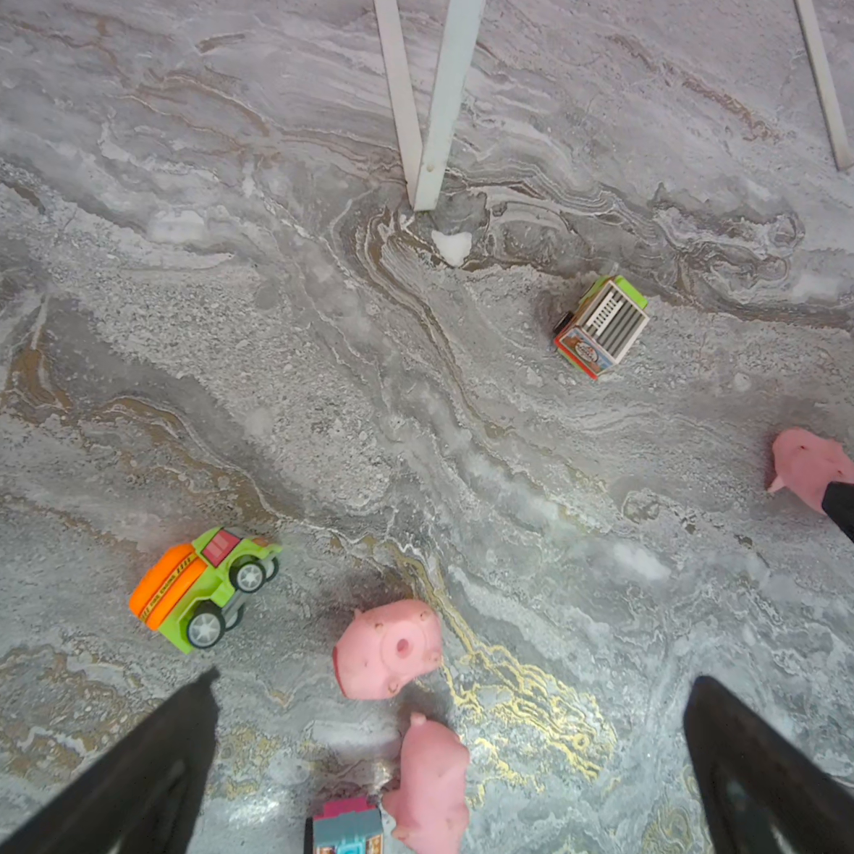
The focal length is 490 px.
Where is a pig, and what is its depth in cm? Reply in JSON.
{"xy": [810, 459], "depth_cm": 25.1}
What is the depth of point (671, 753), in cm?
24.0
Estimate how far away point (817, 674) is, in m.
0.262
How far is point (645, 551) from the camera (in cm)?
25.1
